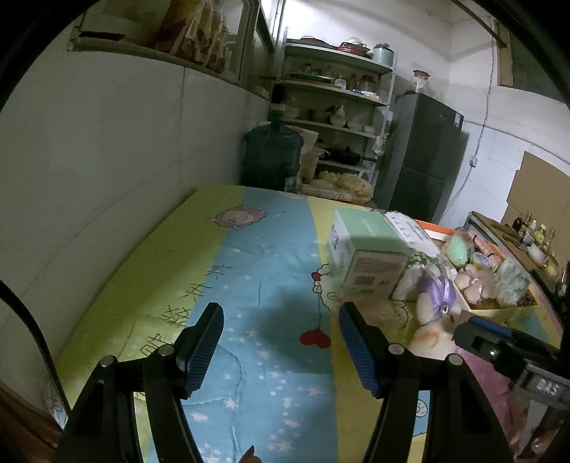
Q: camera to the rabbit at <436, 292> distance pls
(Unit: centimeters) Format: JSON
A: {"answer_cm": 17.0}
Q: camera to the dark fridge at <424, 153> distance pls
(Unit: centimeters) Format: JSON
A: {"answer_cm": 153.1}
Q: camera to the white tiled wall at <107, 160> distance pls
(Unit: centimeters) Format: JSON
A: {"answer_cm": 16.9}
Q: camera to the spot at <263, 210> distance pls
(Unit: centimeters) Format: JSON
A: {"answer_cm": 37.4}
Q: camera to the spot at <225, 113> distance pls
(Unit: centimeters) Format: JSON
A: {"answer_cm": 55.5}
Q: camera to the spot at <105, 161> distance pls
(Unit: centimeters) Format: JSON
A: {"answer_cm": 16.5}
